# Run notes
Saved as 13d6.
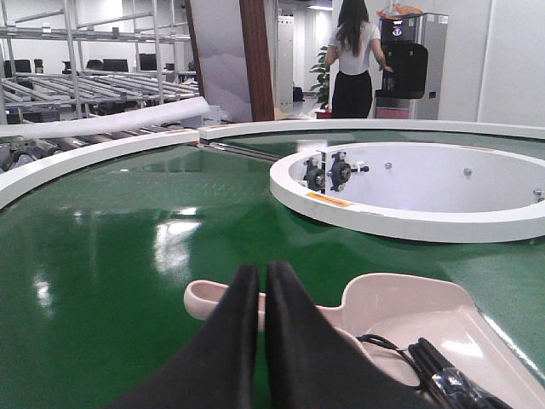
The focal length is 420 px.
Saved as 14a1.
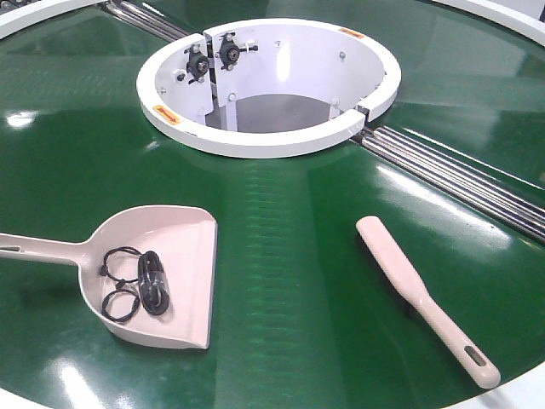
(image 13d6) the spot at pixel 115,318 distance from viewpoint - 435 millimeters
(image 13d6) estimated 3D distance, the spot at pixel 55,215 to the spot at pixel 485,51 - 3490 millimeters
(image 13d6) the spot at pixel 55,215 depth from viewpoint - 721 millimeters
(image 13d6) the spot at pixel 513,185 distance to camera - 950 millimeters
